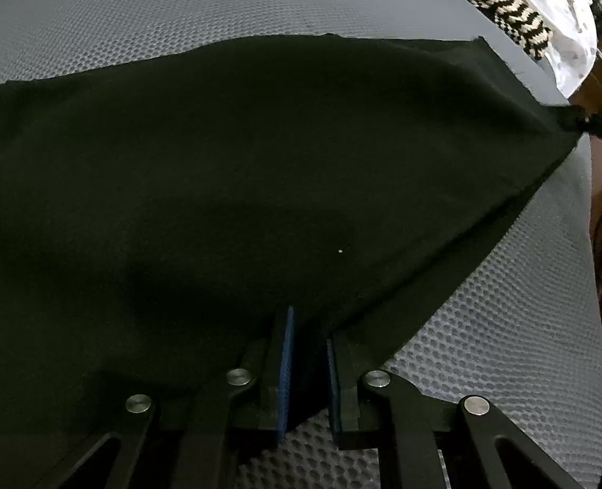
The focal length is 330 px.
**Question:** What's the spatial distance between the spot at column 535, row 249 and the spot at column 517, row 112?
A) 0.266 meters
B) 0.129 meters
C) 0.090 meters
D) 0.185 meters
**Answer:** B)

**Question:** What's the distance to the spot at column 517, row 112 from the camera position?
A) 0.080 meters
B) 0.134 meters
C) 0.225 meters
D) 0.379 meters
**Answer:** C)

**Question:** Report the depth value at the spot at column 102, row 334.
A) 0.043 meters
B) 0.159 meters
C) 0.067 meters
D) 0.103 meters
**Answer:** D)

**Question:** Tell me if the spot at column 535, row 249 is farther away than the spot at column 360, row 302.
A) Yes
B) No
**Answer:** A)

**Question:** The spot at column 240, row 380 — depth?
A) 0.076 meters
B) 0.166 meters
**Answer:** A)

